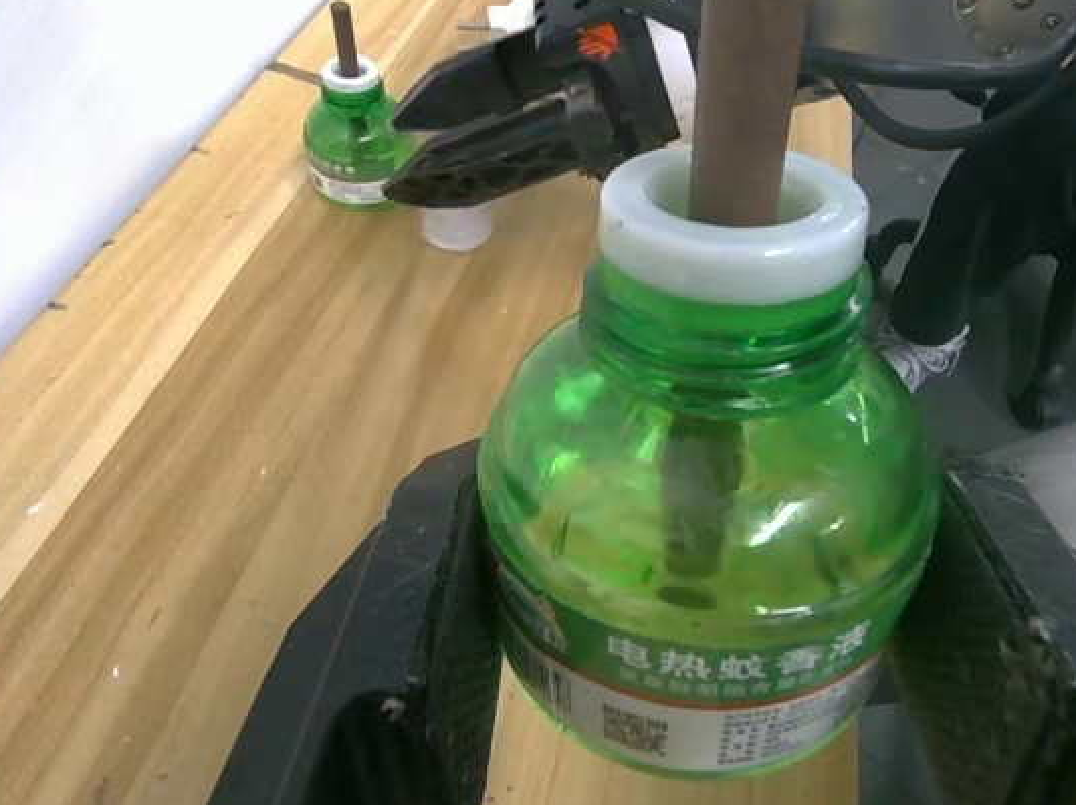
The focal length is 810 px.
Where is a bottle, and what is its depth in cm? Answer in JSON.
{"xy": [711, 475], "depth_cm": 6.4}
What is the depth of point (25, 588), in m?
0.21
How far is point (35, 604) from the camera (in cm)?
21.1
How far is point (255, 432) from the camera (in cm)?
25.3
